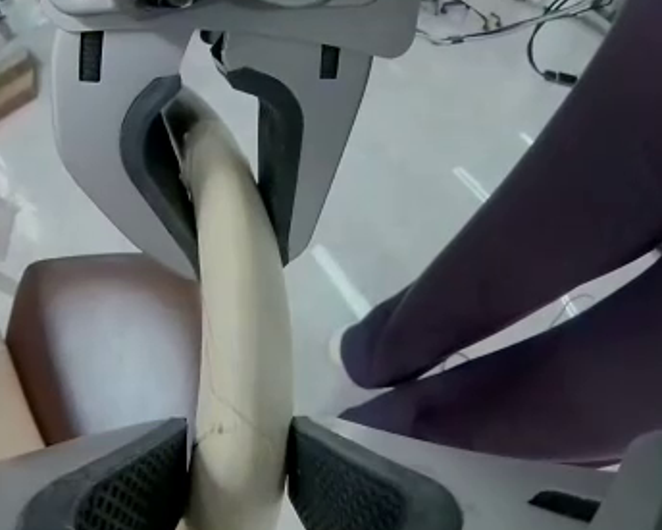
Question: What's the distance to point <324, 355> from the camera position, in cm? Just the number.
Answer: 78

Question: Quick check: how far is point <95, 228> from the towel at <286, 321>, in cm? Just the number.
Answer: not in view

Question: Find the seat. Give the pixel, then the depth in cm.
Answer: <97, 344>, 29cm

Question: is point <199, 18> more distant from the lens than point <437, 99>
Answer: nope

